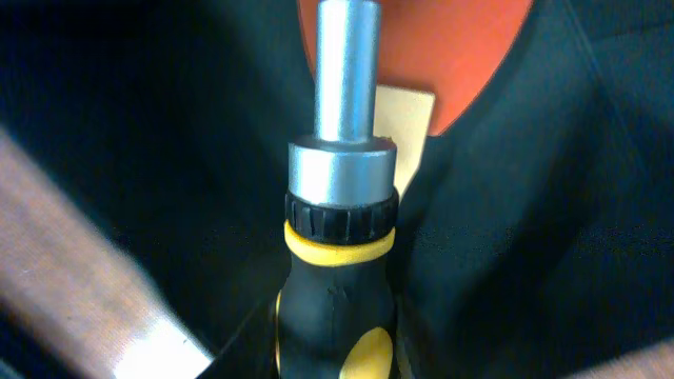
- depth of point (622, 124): 155 mm
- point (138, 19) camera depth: 156 mm
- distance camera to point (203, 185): 175 mm
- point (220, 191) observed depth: 179 mm
